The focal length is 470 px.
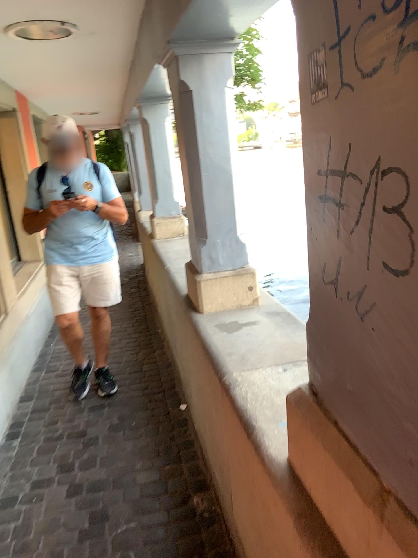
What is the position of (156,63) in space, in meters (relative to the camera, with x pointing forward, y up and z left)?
(2.09, 0.96, 0.24)

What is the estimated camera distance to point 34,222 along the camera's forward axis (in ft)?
8.57

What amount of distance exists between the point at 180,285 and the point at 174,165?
4.60 feet

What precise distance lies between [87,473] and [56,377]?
1108 mm

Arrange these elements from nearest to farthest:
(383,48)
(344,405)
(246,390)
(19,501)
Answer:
(383,48), (344,405), (246,390), (19,501)

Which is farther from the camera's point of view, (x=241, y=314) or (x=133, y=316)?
(x=133, y=316)

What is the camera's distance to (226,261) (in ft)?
6.83

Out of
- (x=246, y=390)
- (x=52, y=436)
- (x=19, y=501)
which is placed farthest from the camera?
(x=52, y=436)

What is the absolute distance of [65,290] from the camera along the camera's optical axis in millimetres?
2654

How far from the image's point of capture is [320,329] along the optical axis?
0.90m

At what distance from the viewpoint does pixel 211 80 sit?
189cm

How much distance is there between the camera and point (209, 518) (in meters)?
1.85

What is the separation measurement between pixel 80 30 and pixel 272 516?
2629mm

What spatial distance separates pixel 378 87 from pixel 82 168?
2297 mm

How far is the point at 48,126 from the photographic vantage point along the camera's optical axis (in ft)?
8.19

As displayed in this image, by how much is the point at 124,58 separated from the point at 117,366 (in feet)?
7.04

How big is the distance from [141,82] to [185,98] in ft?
5.78

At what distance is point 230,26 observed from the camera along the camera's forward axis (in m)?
1.62

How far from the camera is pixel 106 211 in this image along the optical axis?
2693 millimetres

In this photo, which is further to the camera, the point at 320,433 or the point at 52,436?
the point at 52,436

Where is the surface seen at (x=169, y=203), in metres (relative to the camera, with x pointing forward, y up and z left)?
(3.84, 0.62, 0.33)

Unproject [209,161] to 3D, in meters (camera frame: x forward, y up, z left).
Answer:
(1.96, 0.49, 0.00)

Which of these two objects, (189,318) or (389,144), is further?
(189,318)
